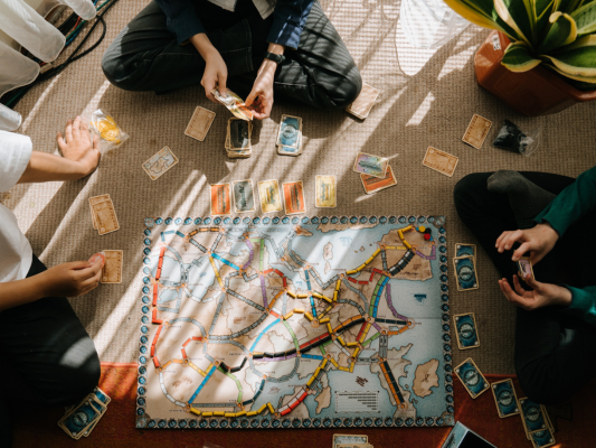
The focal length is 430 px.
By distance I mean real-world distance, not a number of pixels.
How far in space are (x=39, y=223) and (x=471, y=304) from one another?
1.55m

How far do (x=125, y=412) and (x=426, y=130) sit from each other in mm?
1426

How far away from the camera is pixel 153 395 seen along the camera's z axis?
4.61 feet

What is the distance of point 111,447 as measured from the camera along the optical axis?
1388mm

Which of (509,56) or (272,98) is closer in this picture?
(509,56)

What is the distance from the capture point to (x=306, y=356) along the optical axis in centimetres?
141

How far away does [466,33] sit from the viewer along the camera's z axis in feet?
5.38

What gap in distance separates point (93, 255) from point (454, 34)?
1.55 m

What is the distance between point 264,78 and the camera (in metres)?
1.43

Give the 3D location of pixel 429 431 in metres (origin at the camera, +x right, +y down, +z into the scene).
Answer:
(0.43, 0.68, 1.39)

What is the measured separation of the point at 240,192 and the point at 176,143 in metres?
0.30

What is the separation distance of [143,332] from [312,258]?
2.05 ft

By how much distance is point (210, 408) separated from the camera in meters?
1.40

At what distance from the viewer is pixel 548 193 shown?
4.29 feet

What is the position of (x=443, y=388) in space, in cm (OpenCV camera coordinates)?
(48, 54, 140)

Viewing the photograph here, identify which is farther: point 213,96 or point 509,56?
point 213,96

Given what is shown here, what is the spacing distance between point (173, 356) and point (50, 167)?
2.38 feet

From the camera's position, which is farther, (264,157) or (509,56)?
(264,157)

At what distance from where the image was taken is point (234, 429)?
1398mm

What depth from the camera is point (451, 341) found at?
4.68 feet

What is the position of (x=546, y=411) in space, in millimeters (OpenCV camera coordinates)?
(811, 611, 1387)
